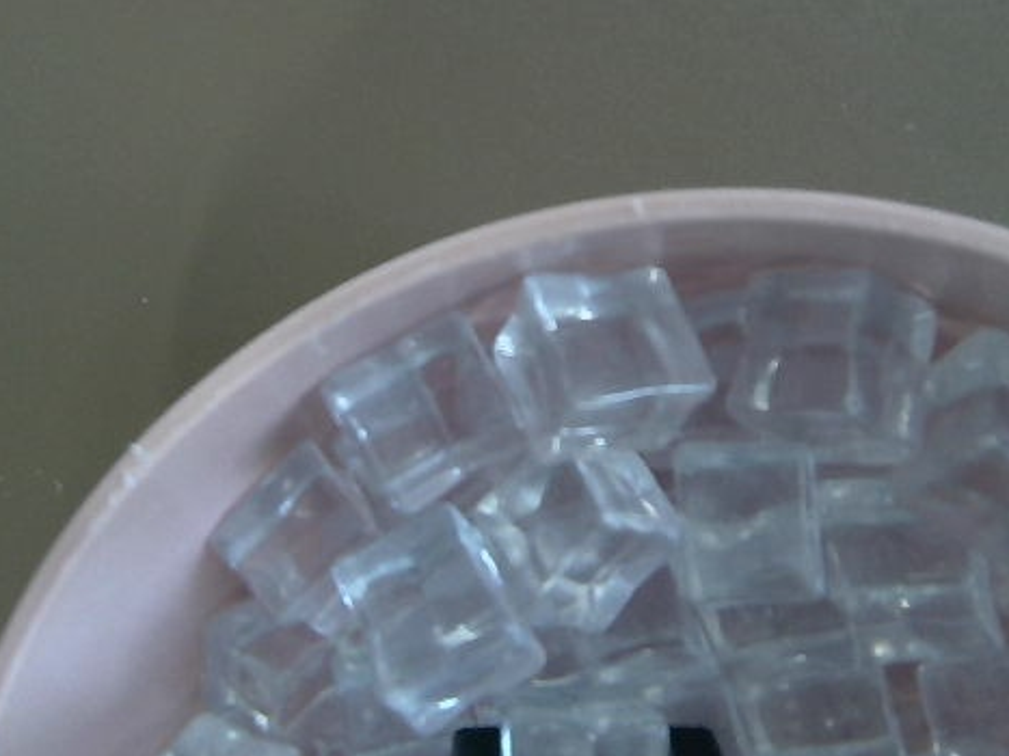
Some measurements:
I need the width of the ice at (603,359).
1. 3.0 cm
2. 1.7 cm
1
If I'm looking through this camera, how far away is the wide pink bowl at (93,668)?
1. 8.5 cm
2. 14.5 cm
2
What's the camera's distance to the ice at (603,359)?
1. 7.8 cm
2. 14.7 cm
2
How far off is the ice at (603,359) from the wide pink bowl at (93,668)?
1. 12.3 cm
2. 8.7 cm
2
